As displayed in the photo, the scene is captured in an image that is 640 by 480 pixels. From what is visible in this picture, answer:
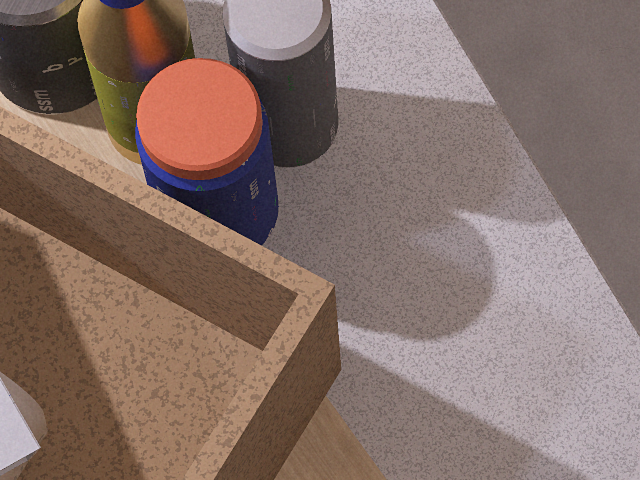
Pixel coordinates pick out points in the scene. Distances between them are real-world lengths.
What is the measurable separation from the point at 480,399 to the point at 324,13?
0.216 meters

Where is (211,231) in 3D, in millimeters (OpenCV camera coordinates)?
(-51, -4, 1074)

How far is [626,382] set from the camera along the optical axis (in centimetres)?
116.5

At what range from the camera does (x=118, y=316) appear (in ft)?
3.886

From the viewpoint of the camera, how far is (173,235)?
3.567 feet

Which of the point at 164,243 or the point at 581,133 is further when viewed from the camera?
the point at 581,133

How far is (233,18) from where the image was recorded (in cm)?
110.2

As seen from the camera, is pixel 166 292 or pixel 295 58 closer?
pixel 295 58

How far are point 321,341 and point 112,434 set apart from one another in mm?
135

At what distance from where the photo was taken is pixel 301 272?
1064 millimetres

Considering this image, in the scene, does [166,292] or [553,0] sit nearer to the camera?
[166,292]

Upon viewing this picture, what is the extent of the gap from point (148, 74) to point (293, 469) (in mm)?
213

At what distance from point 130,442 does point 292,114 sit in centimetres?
18.6

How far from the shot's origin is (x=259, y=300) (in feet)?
3.616

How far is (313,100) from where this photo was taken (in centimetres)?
115.0

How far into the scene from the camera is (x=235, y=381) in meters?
1.169

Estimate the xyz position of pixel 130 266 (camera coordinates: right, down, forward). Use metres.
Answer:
(-0.098, 0.014, 1.172)
